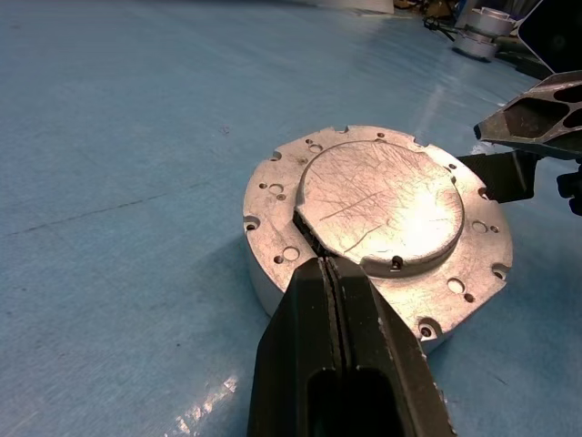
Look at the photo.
### How far away does the motor housing at pixel (274, 283) sit from the point where this was shot?
1) 0.205 m 2) 0.054 m 3) 0.105 m
3) 0.105 m

### How far does the camera sit from the lid at pixel (383, 197)?
1) 0.036 m 2) 0.231 m 3) 0.124 m 4) 0.067 m
3) 0.124 m

### Need depth of the surface at (125, 352) from the camera.
1) 0.108 m 2) 0.478 m 3) 0.227 m
1) 0.108 m

